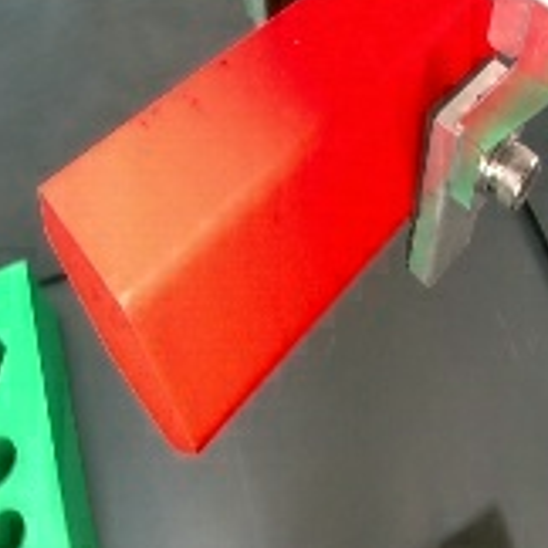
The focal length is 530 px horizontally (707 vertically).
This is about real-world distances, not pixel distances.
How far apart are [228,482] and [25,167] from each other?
0.209 meters

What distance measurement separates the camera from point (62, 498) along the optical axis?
0.284m

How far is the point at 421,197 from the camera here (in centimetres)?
12.5

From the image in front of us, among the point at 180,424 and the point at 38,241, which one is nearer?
the point at 180,424

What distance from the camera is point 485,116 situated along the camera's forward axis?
107 millimetres

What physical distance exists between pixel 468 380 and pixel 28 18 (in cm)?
34.0

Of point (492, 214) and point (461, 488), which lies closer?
point (461, 488)

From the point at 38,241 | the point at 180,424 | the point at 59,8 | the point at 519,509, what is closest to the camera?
the point at 180,424

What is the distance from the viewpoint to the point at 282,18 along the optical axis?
12.6 cm

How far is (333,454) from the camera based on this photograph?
332 millimetres

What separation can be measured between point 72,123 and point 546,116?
0.349 m

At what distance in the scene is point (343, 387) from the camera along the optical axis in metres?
0.350

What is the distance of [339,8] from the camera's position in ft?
0.418

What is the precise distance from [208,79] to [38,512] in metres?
0.229

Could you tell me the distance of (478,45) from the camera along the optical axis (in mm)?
130

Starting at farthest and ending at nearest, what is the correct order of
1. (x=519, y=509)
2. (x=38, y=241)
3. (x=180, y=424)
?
(x=38, y=241) → (x=519, y=509) → (x=180, y=424)

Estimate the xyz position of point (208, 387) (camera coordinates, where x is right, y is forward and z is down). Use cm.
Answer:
(-1.3, 10.6, 1.7)

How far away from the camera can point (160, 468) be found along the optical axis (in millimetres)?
335

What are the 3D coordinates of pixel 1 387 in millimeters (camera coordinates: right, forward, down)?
(-151, 309, 48)

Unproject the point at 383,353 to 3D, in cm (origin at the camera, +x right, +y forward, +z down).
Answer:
(7.6, 35.9, 4.1)

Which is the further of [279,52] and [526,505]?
[526,505]

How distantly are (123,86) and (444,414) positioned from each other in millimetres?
273
